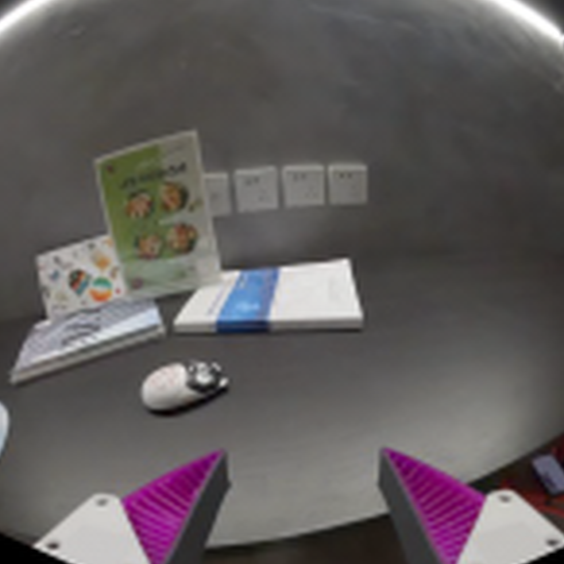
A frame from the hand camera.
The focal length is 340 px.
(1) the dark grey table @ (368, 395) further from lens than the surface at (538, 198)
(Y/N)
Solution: N
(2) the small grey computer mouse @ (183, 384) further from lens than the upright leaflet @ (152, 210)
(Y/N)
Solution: N
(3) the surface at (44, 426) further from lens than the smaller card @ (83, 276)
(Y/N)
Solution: N
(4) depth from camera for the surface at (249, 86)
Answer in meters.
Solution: 0.634m
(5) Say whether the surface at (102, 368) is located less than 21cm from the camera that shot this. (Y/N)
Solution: N
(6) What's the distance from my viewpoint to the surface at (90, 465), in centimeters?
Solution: 27.3cm
